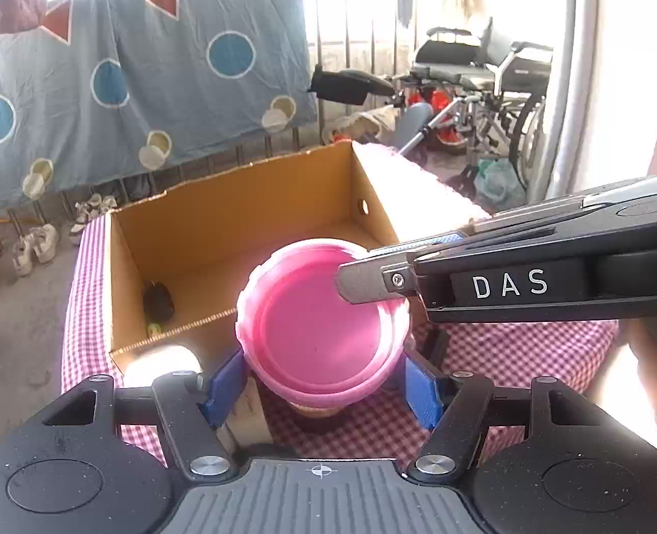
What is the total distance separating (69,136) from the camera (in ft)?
3.869

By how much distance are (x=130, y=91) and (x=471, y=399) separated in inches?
61.01

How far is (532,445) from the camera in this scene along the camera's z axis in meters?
0.061

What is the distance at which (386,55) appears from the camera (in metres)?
1.648

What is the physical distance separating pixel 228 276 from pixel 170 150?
125.0 centimetres

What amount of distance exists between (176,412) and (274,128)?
1650 mm

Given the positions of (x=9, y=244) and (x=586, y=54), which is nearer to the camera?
(x=586, y=54)

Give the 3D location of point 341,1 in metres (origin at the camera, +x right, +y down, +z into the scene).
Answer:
(0.061, -1.171, 1.397)

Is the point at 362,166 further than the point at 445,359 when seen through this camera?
Yes

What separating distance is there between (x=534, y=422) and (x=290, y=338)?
3.76 inches

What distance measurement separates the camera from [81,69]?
1.067 m

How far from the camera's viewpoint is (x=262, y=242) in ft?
1.483

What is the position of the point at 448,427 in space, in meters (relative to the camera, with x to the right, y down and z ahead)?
(0.026, 0.034, 0.073)

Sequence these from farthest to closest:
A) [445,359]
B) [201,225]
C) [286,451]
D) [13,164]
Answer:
[13,164] → [201,225] → [445,359] → [286,451]

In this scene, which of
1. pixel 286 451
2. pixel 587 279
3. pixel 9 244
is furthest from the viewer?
pixel 9 244

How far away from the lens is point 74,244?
126.8cm

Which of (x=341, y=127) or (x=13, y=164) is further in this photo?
(x=341, y=127)

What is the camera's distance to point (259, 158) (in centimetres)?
169.8

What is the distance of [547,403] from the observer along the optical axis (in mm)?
75

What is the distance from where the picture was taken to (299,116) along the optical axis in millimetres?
1606

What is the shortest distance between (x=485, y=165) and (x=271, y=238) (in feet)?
3.692

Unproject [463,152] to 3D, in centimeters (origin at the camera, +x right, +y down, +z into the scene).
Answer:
(65.8, -55.7, 172.6)

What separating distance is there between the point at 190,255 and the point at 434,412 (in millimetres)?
371
